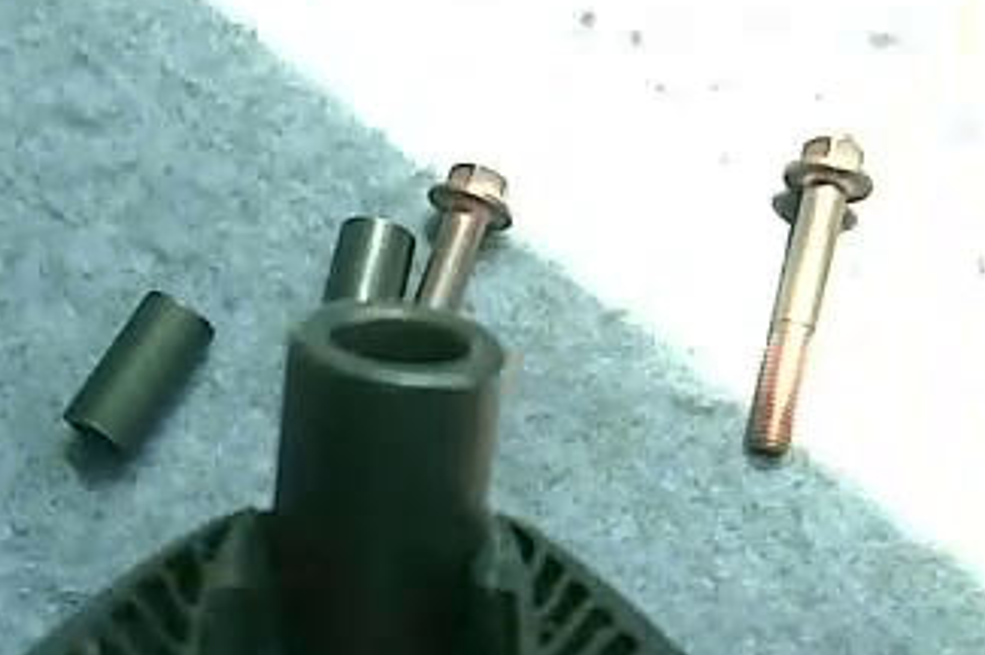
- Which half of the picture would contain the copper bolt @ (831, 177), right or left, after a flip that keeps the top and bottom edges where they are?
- left
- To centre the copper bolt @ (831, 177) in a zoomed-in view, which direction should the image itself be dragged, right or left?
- left
